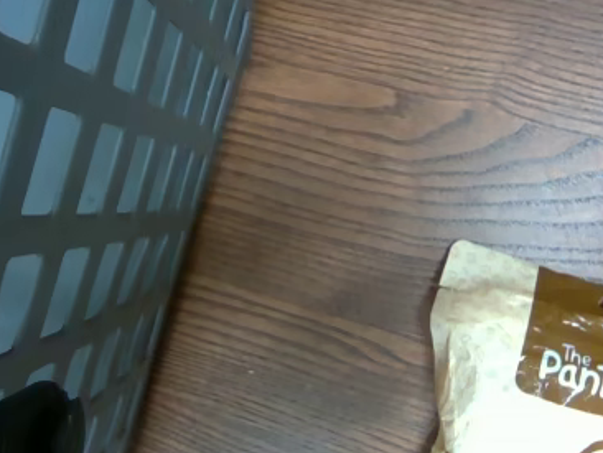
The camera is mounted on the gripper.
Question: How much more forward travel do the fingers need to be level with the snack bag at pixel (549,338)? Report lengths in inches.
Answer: 4.9 inches

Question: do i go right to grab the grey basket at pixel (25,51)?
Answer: no

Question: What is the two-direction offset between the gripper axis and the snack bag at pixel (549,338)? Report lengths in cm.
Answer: right by 10.0 centimeters / down by 8.0 centimeters

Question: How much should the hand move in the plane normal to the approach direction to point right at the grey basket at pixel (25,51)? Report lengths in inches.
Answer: left by 2.5 inches / up by 2.2 inches

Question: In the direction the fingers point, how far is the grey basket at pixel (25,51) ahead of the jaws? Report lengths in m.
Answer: 0.045 meters

